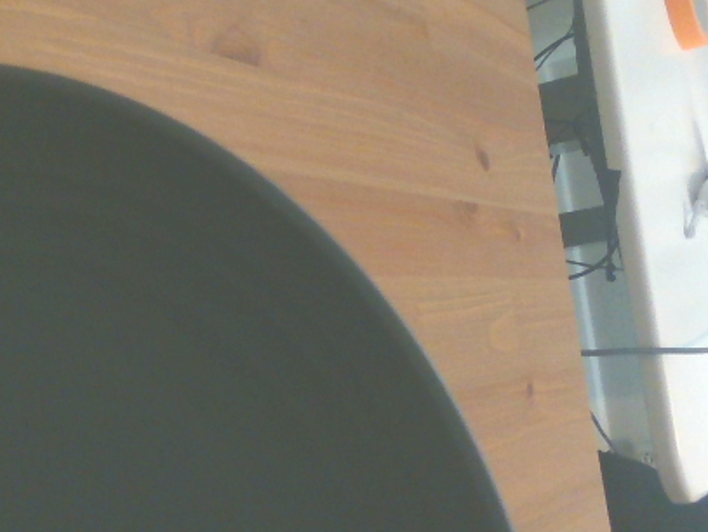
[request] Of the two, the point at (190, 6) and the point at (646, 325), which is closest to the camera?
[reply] point at (190, 6)
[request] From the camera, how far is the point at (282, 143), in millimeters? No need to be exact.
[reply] 475
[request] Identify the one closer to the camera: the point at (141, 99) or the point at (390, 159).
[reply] point at (141, 99)
